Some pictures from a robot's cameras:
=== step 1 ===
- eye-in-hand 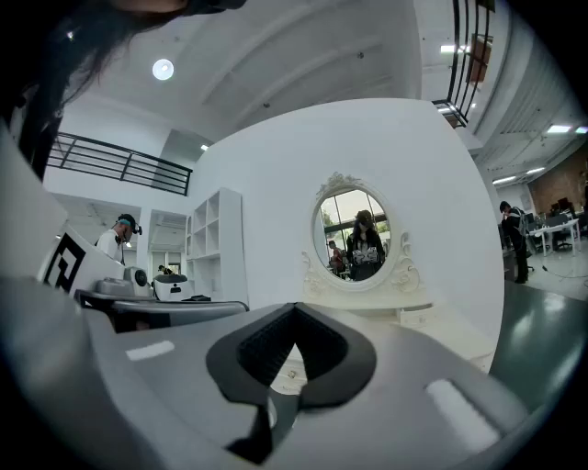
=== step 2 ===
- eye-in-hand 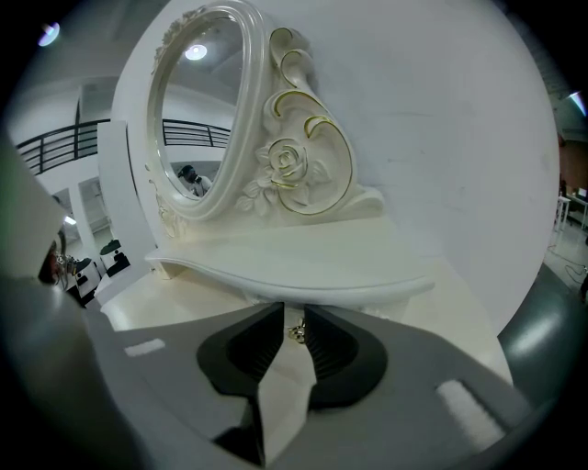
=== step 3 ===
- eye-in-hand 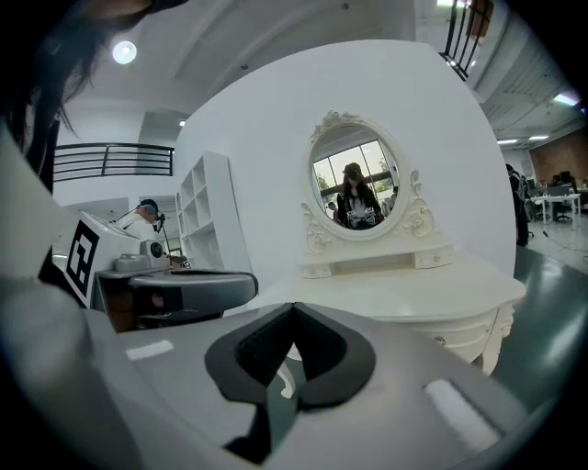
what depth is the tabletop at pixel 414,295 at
~0.31 m

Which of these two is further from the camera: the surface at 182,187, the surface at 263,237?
the surface at 182,187

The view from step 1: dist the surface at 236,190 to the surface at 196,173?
~1.95 m

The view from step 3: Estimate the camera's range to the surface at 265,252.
~1.03 m

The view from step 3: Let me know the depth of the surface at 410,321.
~0.24 m

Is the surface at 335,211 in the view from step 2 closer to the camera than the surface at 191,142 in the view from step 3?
yes

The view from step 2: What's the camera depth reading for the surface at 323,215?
~0.19 m

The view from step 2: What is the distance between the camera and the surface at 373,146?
~0.14 m

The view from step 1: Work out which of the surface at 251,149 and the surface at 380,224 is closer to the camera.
the surface at 380,224

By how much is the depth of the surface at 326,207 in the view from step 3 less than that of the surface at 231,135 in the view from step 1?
1.01 m

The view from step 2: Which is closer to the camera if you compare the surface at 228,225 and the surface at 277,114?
the surface at 277,114

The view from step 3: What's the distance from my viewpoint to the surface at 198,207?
~1.12 m

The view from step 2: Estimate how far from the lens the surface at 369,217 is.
~0.17 m

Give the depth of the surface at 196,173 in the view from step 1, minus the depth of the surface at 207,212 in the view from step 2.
2.16 m

